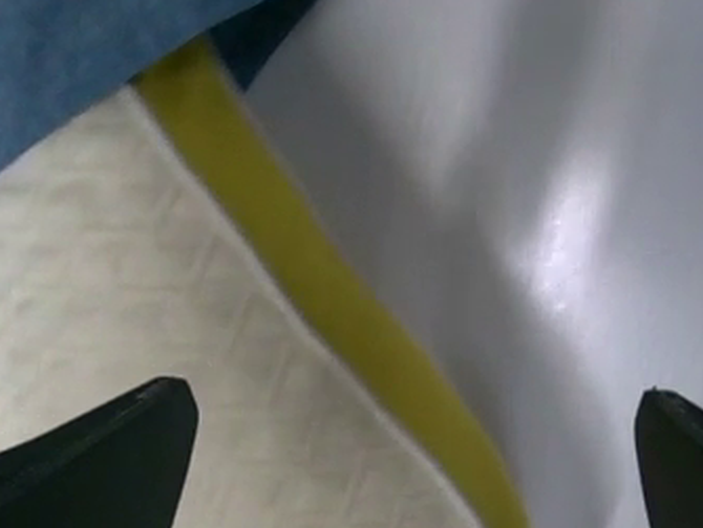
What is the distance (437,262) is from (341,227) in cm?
3.4

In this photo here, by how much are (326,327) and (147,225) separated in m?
0.05

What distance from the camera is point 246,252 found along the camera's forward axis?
0.616ft

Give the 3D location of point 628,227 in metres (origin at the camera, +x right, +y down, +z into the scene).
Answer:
(0.081, -0.011, 0.236)

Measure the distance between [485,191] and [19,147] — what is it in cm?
12.8

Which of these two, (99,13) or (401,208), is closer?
(99,13)

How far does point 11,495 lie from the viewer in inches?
3.67

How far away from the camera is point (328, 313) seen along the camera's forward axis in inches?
7.66

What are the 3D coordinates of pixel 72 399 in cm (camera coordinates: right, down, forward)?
(-6.8, 3.3, 20.9)

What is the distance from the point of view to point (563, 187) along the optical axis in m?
0.24

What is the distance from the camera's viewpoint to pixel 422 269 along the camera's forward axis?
0.27 m

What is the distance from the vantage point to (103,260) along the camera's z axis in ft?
0.64

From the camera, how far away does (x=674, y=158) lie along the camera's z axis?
0.743 ft

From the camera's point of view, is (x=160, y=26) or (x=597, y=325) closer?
(x=160, y=26)

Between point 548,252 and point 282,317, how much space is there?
0.10 meters

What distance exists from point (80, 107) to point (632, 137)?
144 mm

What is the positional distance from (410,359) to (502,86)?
88 mm

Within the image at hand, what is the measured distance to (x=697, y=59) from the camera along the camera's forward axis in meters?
0.22

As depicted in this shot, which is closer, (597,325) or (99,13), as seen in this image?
(99,13)

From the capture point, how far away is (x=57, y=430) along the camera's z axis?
0.386ft

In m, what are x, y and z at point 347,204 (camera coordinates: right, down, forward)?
(-0.001, -0.019, 0.270)
